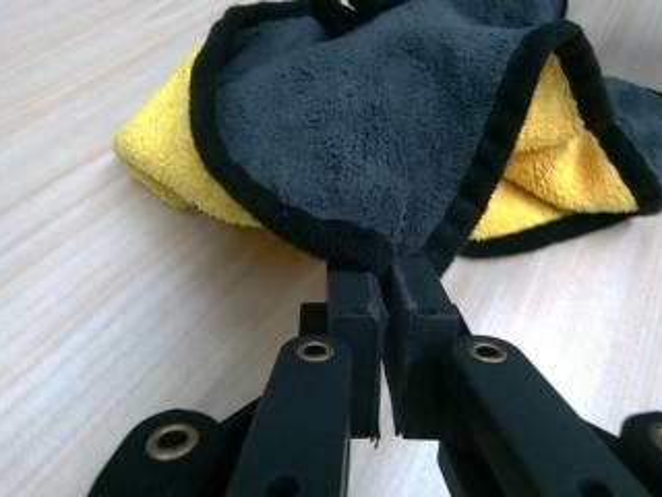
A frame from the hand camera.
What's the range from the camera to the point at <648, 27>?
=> Somewhere near 30.9 cm.
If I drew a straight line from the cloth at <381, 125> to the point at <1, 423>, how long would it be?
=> It comes to 13.2 cm.
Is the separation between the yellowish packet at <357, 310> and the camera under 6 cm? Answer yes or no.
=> I don't see a yellowish packet.
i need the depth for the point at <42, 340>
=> That's 13.8 cm.
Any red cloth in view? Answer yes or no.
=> no
